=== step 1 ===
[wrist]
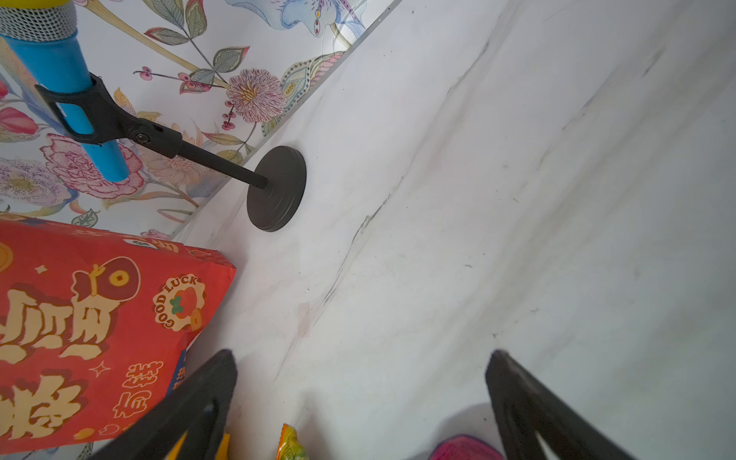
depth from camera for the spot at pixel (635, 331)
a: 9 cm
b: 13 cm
b
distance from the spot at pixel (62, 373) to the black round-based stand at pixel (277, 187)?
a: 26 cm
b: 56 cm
a
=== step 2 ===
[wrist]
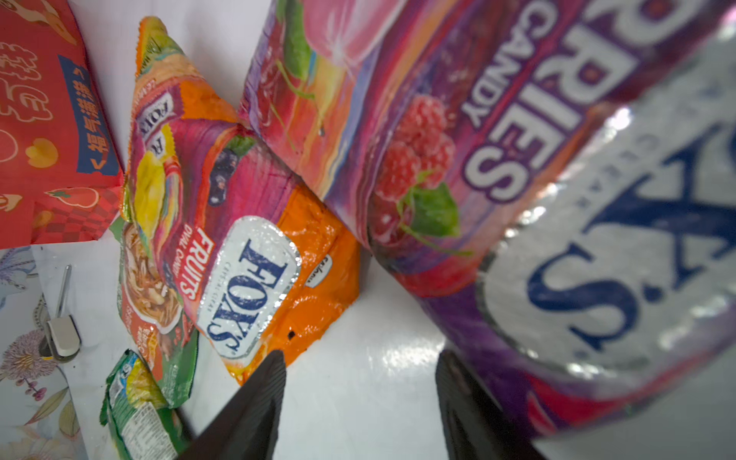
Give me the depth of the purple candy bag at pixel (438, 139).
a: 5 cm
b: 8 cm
a
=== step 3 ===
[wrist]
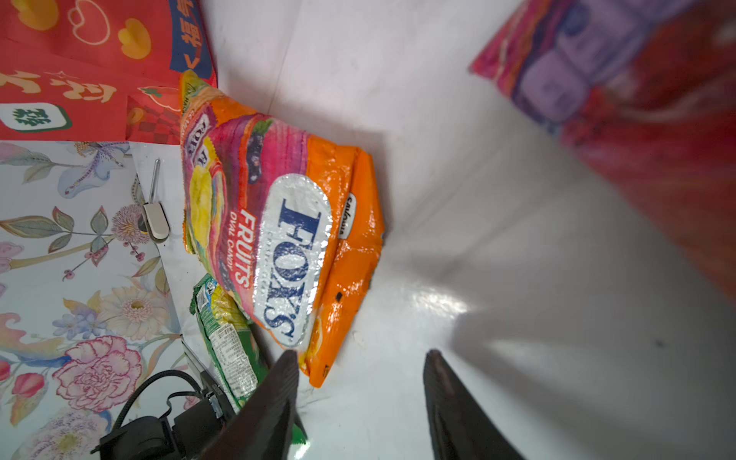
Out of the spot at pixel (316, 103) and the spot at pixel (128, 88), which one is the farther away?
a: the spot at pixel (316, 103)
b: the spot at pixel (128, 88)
b
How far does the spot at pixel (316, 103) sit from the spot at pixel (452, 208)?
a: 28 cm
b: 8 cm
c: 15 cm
b
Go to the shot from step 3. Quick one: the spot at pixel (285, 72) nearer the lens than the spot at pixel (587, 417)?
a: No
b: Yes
a
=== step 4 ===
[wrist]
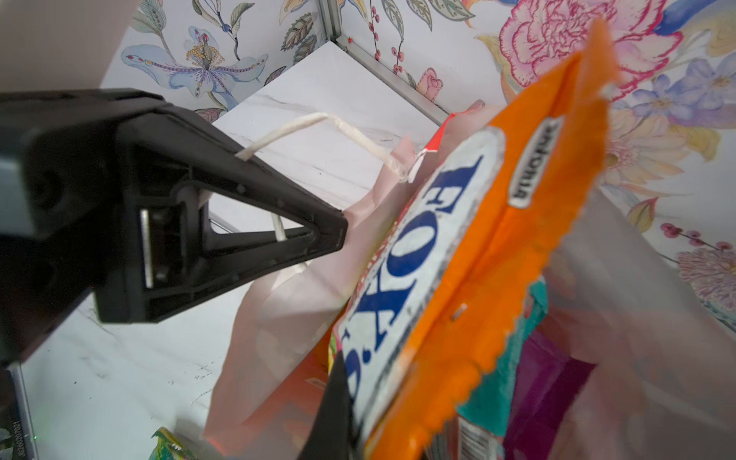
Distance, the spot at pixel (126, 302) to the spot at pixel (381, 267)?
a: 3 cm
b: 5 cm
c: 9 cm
c
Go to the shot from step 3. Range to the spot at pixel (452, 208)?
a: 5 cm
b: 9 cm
b
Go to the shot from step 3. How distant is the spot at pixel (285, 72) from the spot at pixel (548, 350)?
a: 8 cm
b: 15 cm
b
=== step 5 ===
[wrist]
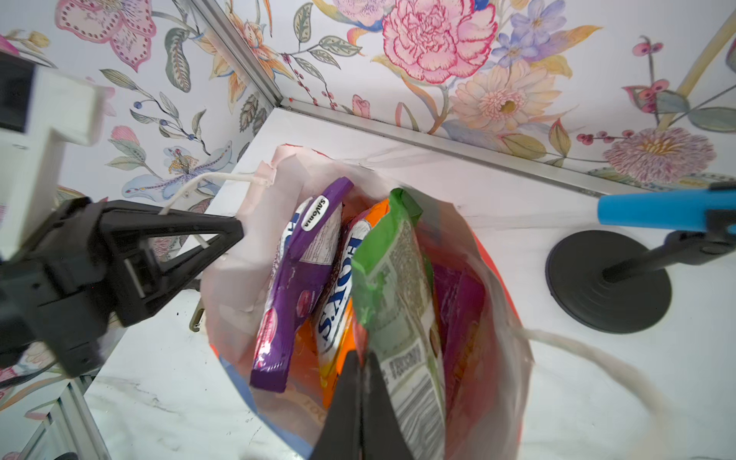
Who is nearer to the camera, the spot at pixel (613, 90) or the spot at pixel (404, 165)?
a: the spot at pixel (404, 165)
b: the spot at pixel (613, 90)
b
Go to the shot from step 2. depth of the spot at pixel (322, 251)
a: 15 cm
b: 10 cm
b
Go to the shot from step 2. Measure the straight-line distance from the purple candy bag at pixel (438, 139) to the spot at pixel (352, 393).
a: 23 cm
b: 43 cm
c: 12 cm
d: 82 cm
c
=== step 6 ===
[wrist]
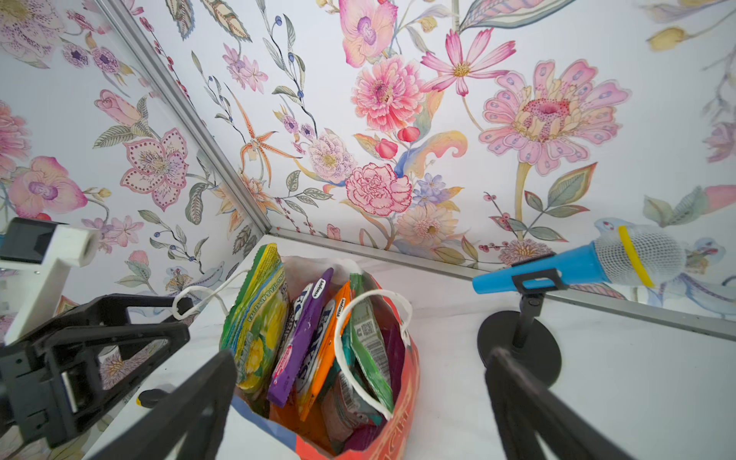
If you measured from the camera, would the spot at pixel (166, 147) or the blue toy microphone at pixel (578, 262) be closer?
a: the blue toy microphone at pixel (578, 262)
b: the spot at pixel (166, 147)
a
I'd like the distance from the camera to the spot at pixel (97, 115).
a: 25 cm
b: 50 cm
b
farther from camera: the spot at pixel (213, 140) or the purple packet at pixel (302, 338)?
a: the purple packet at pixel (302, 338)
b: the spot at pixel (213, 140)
b
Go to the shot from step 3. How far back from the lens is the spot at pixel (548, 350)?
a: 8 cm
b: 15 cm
a
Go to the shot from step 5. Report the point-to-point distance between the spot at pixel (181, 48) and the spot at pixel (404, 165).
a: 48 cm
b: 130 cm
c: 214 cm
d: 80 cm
a
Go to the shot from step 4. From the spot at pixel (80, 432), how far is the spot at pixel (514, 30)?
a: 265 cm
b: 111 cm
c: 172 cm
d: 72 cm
d
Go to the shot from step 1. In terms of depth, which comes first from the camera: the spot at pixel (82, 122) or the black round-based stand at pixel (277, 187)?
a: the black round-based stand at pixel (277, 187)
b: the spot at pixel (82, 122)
b
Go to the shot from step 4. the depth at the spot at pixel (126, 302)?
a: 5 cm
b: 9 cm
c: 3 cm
b
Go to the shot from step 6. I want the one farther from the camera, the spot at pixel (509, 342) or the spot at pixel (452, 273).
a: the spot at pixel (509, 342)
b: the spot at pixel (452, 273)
b
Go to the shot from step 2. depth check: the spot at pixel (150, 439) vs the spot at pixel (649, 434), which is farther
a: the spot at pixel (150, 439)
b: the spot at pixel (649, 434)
a
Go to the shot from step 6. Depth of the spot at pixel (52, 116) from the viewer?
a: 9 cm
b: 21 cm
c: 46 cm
c
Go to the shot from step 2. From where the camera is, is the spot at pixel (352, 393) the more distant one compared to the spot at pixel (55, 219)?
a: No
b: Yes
a
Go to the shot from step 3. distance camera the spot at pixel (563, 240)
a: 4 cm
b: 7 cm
b
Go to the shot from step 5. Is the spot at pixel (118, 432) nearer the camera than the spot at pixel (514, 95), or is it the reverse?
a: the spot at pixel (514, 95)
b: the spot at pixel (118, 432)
a
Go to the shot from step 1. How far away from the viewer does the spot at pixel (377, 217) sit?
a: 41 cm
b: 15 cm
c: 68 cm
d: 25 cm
d
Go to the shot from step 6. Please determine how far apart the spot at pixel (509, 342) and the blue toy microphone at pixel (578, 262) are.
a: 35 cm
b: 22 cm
b
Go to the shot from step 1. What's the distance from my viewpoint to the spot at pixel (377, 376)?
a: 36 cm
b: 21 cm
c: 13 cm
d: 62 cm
b
